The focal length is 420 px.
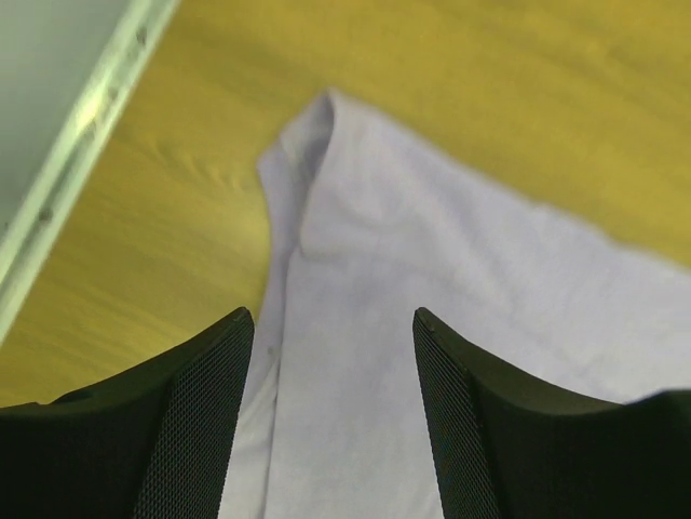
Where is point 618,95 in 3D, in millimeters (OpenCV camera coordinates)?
(167, -104, 258)

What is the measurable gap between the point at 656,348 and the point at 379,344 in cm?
17.5

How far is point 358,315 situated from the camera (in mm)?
245

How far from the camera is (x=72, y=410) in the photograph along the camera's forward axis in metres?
0.061

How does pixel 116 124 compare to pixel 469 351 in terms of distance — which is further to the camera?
pixel 116 124

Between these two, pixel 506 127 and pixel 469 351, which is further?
pixel 506 127

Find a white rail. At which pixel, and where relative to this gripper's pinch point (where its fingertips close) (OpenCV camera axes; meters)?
(76, 150), offset (-0.146, -0.082, 0.085)

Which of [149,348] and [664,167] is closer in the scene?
[149,348]

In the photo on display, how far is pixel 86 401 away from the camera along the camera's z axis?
7.0 cm

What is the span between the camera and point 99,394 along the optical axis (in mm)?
75

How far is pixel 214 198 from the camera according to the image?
23.9cm

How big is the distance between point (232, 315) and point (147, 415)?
0.209 ft

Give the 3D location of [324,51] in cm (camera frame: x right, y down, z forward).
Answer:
(-1.4, -12.4, 24.4)

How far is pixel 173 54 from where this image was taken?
237 mm

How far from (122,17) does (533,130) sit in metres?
0.247

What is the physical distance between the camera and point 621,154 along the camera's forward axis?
0.848ft

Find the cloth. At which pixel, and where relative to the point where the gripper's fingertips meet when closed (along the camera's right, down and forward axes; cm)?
(431, 281), offset (5.5, -0.9, 9.9)

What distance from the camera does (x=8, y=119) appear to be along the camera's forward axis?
0.224 metres

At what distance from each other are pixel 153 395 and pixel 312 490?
0.657ft
